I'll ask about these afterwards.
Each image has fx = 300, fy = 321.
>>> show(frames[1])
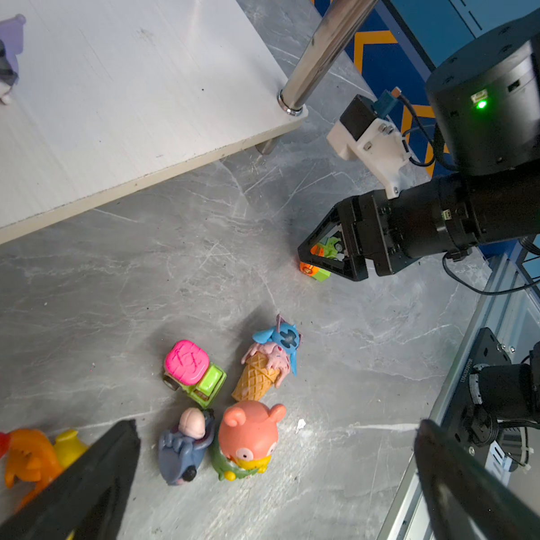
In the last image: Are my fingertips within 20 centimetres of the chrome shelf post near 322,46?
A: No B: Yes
A
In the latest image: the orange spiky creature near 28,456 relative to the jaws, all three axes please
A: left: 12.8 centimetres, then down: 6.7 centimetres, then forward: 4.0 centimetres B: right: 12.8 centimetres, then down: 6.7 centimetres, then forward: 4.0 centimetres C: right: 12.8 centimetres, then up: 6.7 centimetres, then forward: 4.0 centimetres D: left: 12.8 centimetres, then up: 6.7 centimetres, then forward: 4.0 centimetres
A
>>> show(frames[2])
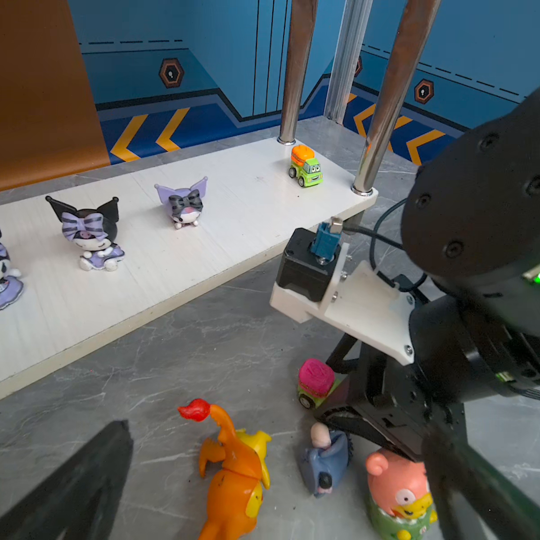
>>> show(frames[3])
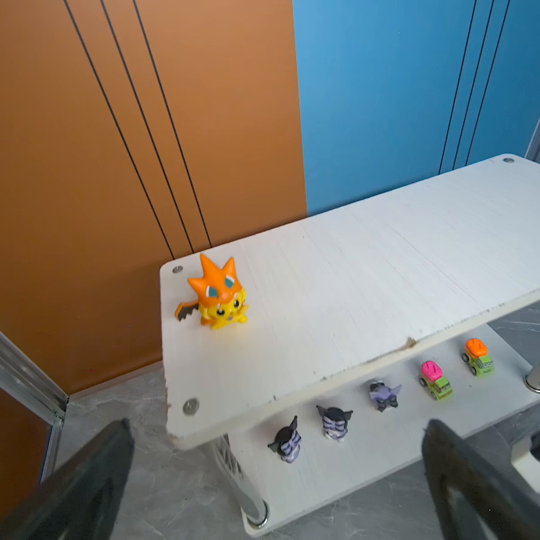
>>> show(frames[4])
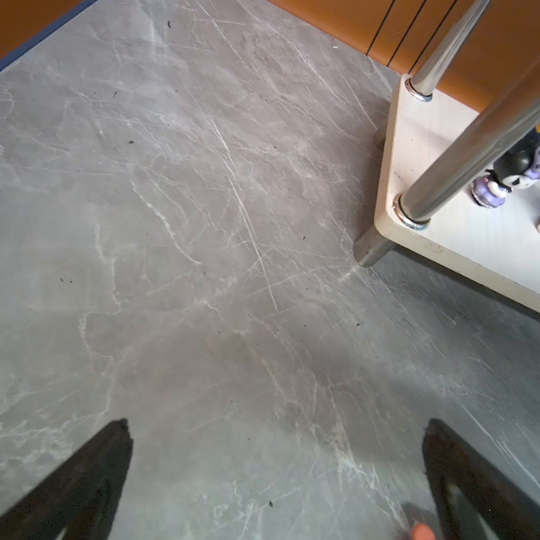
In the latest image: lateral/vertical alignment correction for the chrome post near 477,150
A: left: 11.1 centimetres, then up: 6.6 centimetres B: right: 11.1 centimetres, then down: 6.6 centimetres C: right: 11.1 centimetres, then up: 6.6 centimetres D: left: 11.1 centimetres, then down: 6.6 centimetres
C
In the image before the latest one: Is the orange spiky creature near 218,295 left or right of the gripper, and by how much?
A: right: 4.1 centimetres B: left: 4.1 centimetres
B
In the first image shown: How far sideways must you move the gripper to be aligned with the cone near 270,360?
left: 0.3 centimetres
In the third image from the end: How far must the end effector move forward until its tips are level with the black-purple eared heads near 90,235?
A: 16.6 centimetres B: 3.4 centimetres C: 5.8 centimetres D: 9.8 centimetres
A
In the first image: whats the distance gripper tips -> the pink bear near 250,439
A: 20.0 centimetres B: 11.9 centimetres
B
